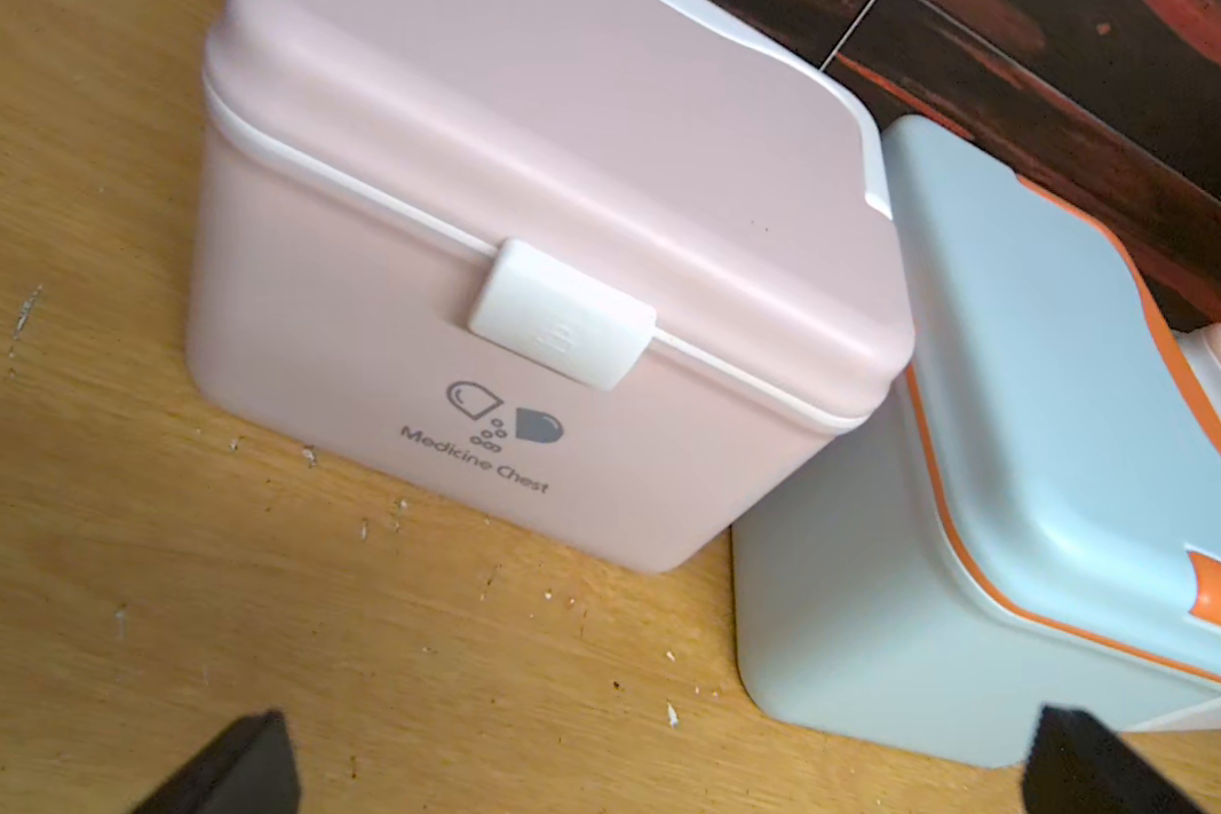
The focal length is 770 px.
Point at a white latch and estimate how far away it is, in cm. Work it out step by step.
Position in the image: (554, 315)
Opposite edges: (486, 281), (639, 357)
Span in pixels = √((639 - 486)² + (357 - 281)²) = 171 px
Actual span ≈ 4.7 cm
Depth = focal length · actual span / span in pixels = 770 · 4.7 / 171 = 21.2 cm
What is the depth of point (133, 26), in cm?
37.1
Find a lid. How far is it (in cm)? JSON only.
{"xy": [1103, 511], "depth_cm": 23.0}
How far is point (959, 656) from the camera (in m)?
0.255
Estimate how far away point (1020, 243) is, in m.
0.319
